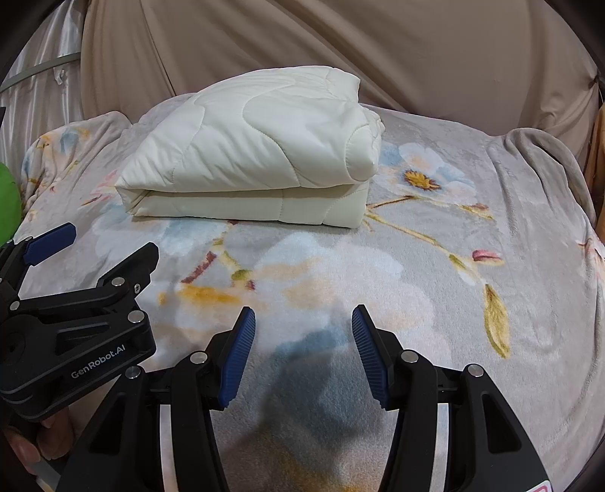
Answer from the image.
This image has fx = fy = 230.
Operator: Distance from the floral grey blanket at <435, 265> to the cream quilted garment at <257, 151>?
[A] 6 inches
[B] 3 inches
[C] 1 inch
[D] 12 inches
Robot: [A]
Operator: Is the spot at pixel <451, 110> further back in the scene than the floral grey blanket at <435, 265>?
[A] No
[B] Yes
Robot: [B]
Operator: Between the spot at pixel <428, 323> and the cream quilted garment at <257, 151>, which is nearer the lens?
[A] the spot at pixel <428, 323>
[B] the cream quilted garment at <257, 151>
Robot: [A]
Operator: Any idea how far the spot at pixel <262, 270> is from the spot at pixel <451, 110>?
[A] 24 inches
[B] 42 inches
Robot: [A]
Operator: From the spot at pixel <283, 439>, how far is the spot at pixel <428, 323>?
[A] 2 inches
[B] 4 inches
Robot: [B]
Operator: Check: the spot at pixel <283, 439> nearer than 6 inches to camera?
[A] Yes
[B] No
Robot: [A]
Operator: At what distance from the camera does the spot at pixel <416, 186> appear?
[A] 5 inches
[B] 10 inches
[C] 2 inches
[D] 1 inch
Robot: [B]
